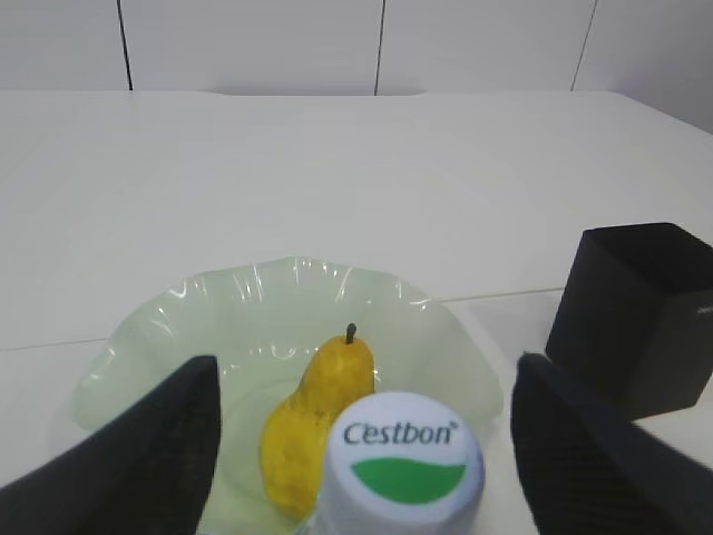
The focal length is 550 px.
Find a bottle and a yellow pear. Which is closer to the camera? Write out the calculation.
Bottle: pixel (404, 468), depth ≈ 10.3 cm
Yellow pear: pixel (338, 378), depth ≈ 25.6 cm
Comparison: 10.3 < 25.6
Closer to the camera: bottle
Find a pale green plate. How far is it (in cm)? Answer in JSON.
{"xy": [261, 317], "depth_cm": 37.4}
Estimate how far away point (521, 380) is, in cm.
11.3
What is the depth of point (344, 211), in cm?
57.8
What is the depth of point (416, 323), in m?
0.359
